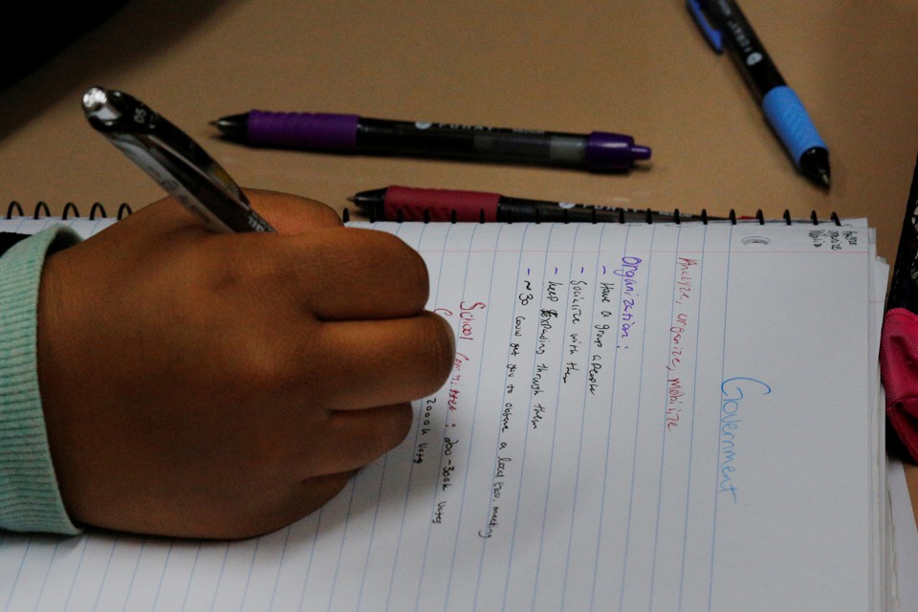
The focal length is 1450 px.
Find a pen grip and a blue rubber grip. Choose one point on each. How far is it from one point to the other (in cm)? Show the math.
Pen grip: at (440, 205), depth ≈ 46.9 cm
Blue rubber grip: at (791, 121), depth ≈ 48.5 cm
Offset in the image plane ≈ 12.1 cm
Depth offset = 48.5 − 46.9 = 1.6 cm
Total distance = √(offset in the image plane² + depth offset²) = √(12.1² + 1.6²) = 12.2 cm
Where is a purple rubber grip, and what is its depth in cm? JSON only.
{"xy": [303, 130], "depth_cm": 50.2}
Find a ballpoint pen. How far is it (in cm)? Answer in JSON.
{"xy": [433, 141], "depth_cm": 49.5}
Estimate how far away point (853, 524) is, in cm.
36.3
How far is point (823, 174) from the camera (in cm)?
47.3
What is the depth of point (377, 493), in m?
0.384
